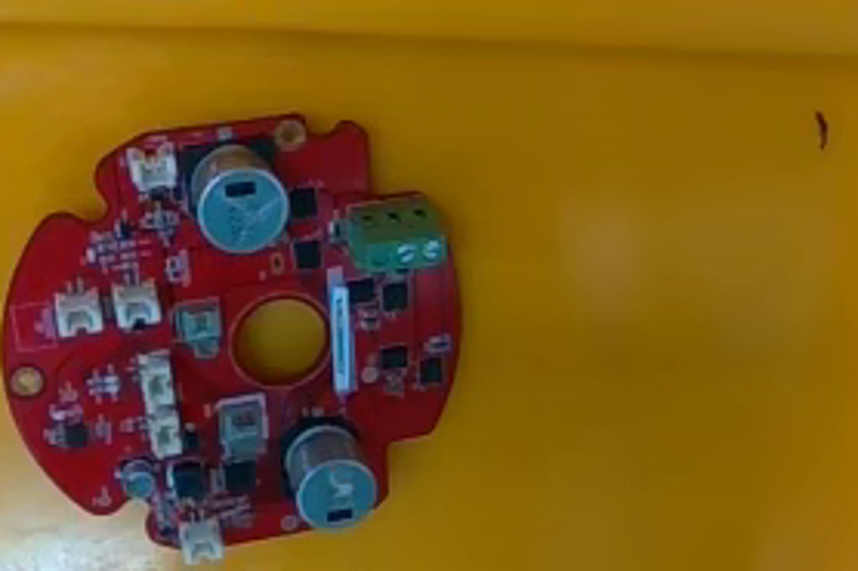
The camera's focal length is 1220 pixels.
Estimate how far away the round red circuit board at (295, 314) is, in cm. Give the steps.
Actual size ≈ 9.0 cm
Opposite edges: (7, 393), (451, 272)
Apparent size = √((451 - 7)² + (393 - 272)²) = 460 px
Distance from the camera = focal length × actual size / apparent size = 1220 × 9.0 / 460 = 23.9 cm
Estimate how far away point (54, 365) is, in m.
0.235
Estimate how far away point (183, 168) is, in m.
0.221
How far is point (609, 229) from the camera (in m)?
0.245
